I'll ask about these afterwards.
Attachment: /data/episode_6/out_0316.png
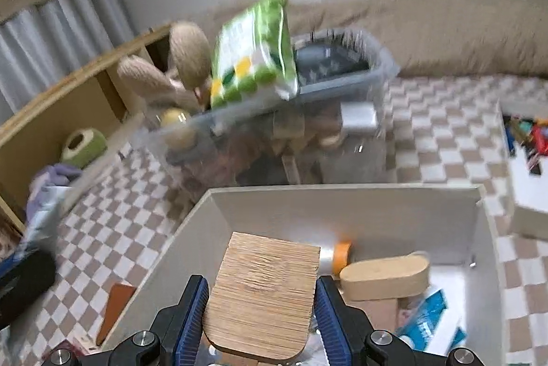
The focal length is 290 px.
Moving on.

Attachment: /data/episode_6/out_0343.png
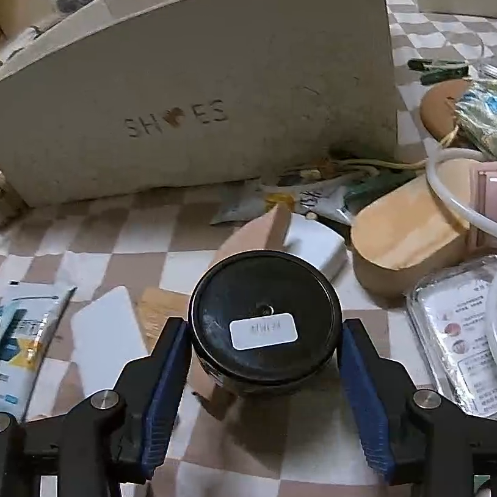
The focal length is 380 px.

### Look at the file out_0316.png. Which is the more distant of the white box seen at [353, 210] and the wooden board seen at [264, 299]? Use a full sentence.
Of the white box seen at [353, 210] and the wooden board seen at [264, 299], the one sitting further away is the white box.

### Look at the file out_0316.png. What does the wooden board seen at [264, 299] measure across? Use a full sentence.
For the wooden board seen at [264, 299], the width is 41 mm.

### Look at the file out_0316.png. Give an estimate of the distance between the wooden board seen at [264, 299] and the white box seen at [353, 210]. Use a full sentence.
The vector from the wooden board seen at [264, 299] to the white box seen at [353, 210] has a length of 199 mm.

